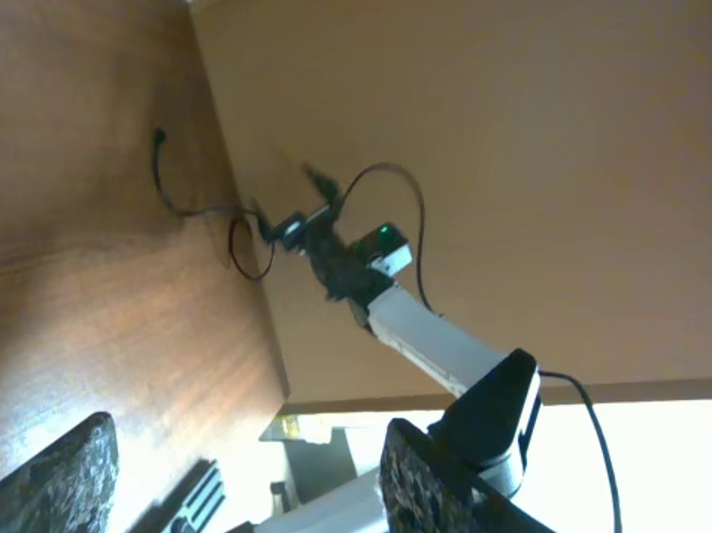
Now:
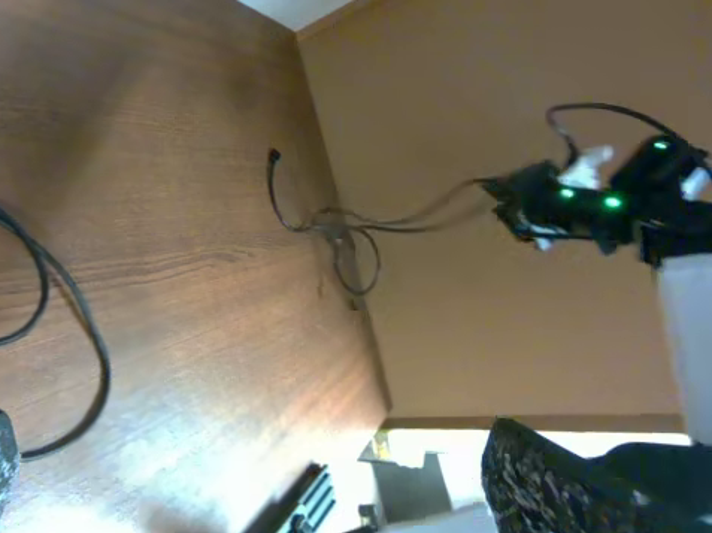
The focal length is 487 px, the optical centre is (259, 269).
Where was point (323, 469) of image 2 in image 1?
[211, 465]
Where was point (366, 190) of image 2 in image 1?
[262, 173]
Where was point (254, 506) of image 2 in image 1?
[136, 512]
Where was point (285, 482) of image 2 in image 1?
[170, 483]
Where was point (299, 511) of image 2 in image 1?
[181, 514]
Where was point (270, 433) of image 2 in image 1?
[152, 433]
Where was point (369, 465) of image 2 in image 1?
[280, 443]
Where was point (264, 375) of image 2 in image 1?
[145, 372]
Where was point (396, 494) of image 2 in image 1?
[306, 470]
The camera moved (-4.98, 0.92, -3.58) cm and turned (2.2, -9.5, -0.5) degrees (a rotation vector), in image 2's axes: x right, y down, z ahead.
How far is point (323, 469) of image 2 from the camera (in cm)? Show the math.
Match in image 1: (211, 465)
Lens distortion: small
Corrected for the turn = (211, 465) rotated by (-2.2, 9.5, 0.5) degrees = (290, 486)
Shift in x = 290 - 323 = -33 px
Pixels from centre = 290 - 259 = 31 px
Depth = (focal length · move right - pixels from centre · move ahead) / shift = (487 · (-4.98) - 31 · (-3.58)) / (-33) = (-2425.26 - (-110.98)) / (-33) = -2314.28 / (-33) = 70.1 cm
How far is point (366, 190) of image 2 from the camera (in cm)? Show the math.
Match in image 1: (262, 173)
Lens distortion: small
Corrected for the turn = (262, 173) rotated by (-2.2, 9.5, 0.5) degrees = (344, 191)
Shift in x = 344 - 366 = -22 px
Pixels from centre = 344 - 259 = 85 px
Depth = (focal length · move right - pixels from centre · move ahead) / shift = (487 · (-4.98) - 85 · (-3.58)) / (-22) = (-2425.26 - (-304.3)) / (-22) = -2120.96 / (-22) = 96.4 cm
